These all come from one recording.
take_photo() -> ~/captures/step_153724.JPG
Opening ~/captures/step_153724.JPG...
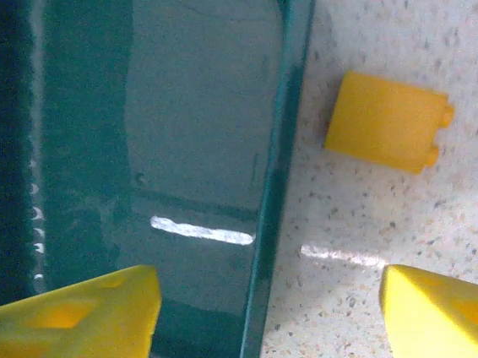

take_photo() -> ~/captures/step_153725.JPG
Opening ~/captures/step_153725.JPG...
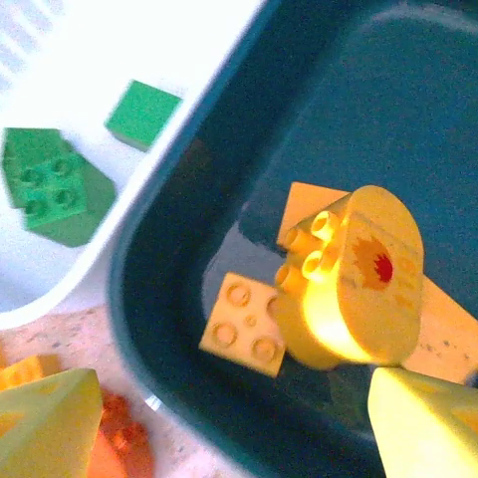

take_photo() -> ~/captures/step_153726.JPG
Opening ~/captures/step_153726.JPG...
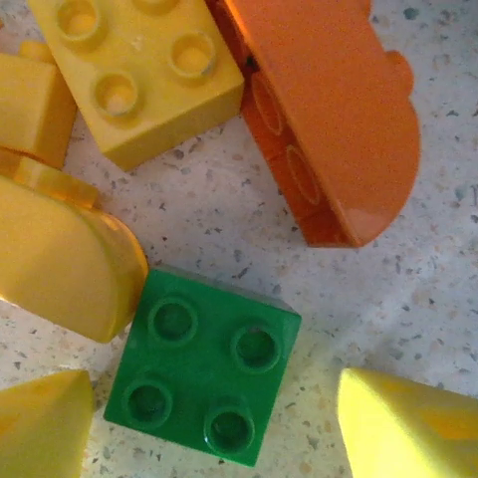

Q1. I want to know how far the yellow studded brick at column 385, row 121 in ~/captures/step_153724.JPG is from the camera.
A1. Roughly 12.5cm.

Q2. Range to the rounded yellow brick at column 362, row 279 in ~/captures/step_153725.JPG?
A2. The camera is 12.4cm from the rounded yellow brick at column 362, row 279 in ~/captures/step_153725.JPG.

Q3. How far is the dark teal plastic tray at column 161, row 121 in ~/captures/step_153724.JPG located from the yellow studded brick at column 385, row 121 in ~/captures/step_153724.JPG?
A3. About 10.4cm.

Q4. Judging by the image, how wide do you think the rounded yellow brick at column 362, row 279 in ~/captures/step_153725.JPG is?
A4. Somewhere near 5.2cm.

